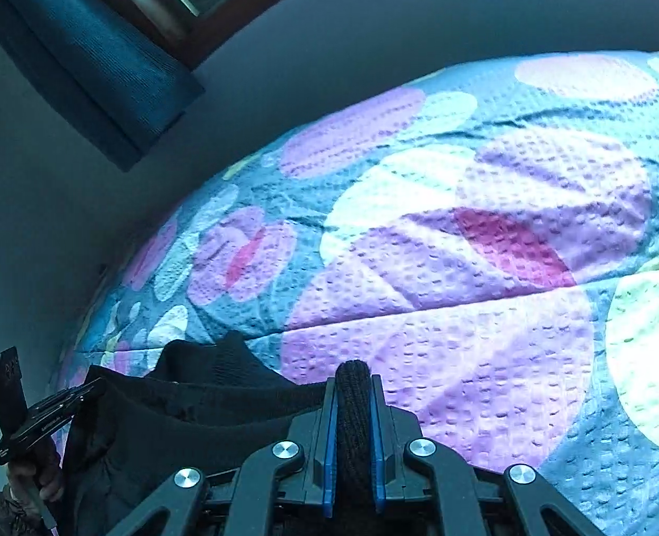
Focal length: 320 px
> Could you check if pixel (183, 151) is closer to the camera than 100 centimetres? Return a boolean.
True
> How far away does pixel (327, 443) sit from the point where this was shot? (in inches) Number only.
3.1
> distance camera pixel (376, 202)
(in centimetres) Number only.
22.0
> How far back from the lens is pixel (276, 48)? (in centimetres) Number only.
47.1
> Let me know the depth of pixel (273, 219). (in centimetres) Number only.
29.6
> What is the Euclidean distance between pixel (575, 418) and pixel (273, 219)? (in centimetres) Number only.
27.3
